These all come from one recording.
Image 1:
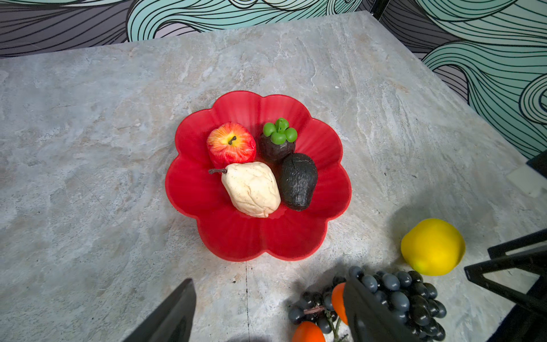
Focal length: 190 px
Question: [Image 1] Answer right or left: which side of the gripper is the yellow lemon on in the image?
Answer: right

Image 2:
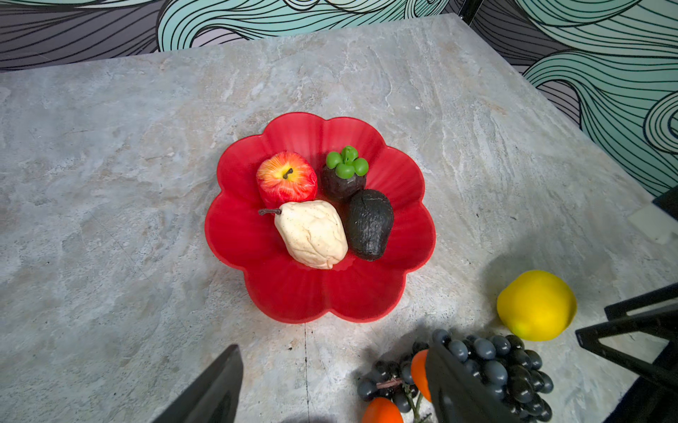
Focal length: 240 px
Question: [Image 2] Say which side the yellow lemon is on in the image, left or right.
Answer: right

